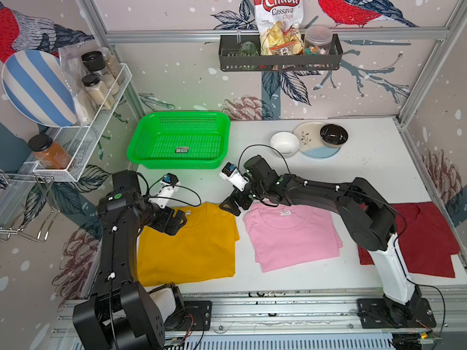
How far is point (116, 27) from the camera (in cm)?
93.7
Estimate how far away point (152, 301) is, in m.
0.445
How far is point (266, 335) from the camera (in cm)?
72.6
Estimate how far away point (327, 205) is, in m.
0.601
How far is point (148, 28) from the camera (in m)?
0.942
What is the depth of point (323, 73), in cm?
113.6
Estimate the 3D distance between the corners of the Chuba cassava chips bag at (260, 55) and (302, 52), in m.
0.146
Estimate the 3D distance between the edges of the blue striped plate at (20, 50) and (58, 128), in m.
0.202
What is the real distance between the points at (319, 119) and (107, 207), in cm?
95.7
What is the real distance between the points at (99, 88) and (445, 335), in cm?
116.0
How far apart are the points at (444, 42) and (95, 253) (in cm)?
140.4
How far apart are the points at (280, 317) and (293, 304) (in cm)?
5.0
